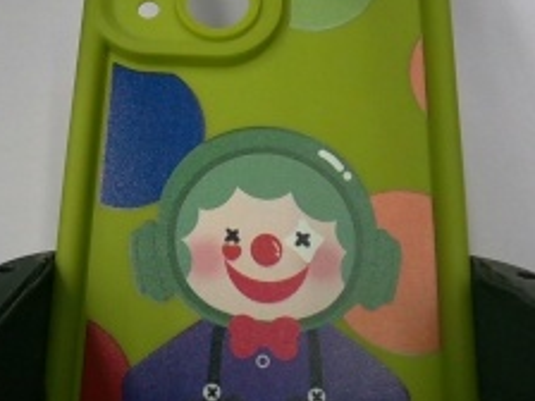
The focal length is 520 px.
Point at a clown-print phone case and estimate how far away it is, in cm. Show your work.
Pixel: (263, 385)
Edges: (60, 243), (464, 243)
Size in the image = 464 - 60 = 404 px
Real size ≈ 6.4 cm
Distance from the camera = focal length × real size / size in the image = 520 × 6.4 / 404 = 8.2 cm
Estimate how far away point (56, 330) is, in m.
0.080
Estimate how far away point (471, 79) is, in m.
0.192
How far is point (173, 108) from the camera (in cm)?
8.9
